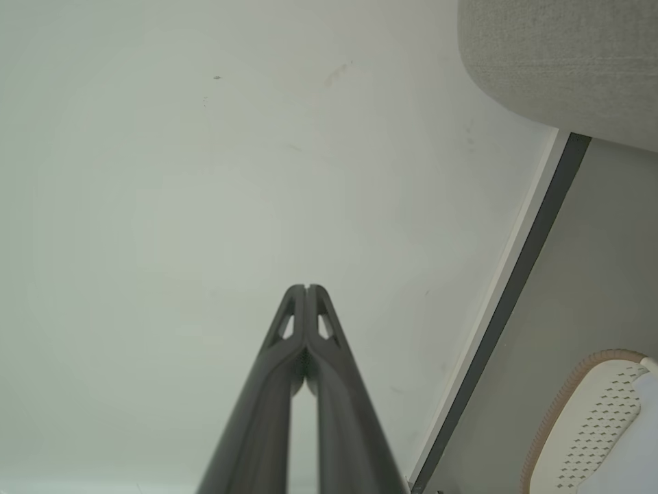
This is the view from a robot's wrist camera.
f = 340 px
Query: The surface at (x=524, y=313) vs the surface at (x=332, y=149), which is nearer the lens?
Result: The surface at (x=332, y=149) is nearer.
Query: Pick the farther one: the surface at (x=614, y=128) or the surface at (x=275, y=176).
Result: Farther: the surface at (x=275, y=176)
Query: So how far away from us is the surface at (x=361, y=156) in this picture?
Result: Approximately 0.536 meters.
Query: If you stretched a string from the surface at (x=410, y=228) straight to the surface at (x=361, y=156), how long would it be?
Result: About 0.154 meters.
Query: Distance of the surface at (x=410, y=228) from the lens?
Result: Somewhere near 0.594 meters.
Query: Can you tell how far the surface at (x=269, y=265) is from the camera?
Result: The depth is 0.596 meters.
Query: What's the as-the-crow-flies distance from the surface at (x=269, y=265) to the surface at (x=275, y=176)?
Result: roughly 0.157 meters
